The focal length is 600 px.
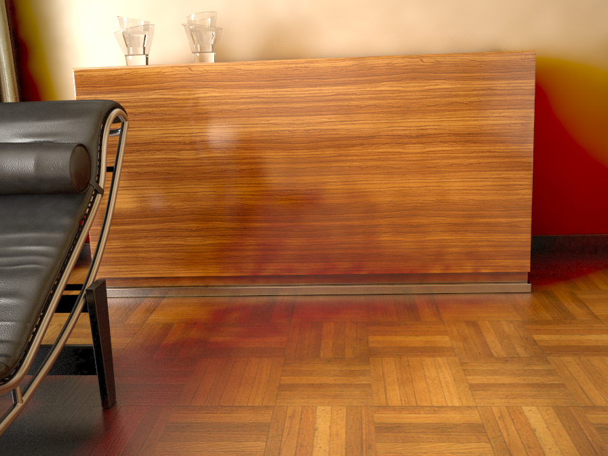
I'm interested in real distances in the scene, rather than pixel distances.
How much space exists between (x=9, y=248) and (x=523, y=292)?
1.76 m

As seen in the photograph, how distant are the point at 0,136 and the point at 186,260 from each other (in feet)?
2.90

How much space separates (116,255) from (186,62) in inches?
34.7

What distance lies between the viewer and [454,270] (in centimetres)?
227

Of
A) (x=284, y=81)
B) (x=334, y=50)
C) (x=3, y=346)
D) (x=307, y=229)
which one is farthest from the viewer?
(x=334, y=50)

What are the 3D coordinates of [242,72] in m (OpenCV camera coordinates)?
(-0.22, -0.56, 2.13)

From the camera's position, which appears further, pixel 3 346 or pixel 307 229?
pixel 307 229

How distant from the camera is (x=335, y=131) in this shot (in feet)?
7.10

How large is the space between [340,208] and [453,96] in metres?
0.58

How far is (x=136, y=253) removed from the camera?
92.3 inches

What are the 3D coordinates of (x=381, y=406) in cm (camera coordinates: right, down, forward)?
(20, 46, 160)

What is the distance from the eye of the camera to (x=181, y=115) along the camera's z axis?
7.17 feet

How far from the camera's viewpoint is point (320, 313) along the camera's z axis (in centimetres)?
218

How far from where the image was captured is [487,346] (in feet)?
6.20

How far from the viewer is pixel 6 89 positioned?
241 centimetres

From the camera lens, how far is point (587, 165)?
8.41 ft

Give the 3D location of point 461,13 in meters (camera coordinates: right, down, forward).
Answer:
(0.66, -0.89, 2.43)

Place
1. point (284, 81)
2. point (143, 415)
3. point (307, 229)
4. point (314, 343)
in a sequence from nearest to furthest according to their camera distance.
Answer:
point (143, 415)
point (314, 343)
point (284, 81)
point (307, 229)

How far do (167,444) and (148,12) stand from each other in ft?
5.93

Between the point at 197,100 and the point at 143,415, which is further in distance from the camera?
the point at 197,100

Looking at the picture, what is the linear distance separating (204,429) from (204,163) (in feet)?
3.34

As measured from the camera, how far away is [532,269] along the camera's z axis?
2533mm

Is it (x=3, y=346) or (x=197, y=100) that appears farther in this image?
(x=197, y=100)
